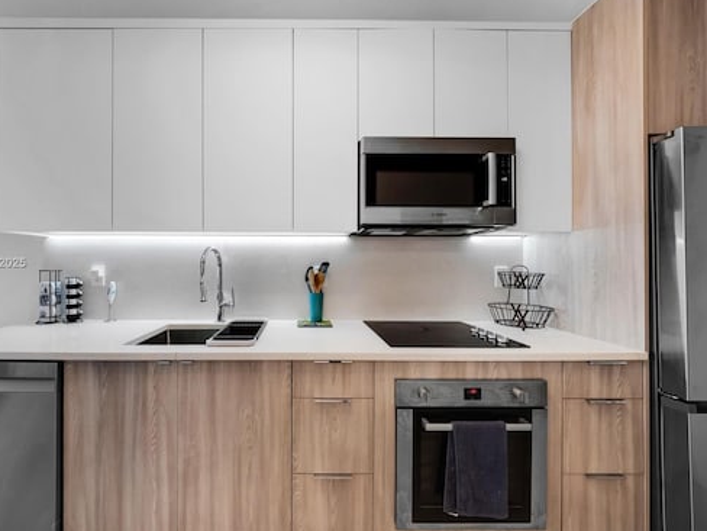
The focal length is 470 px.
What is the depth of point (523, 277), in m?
2.522
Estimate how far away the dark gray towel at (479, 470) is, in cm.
176.4
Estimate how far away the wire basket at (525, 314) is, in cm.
244.5
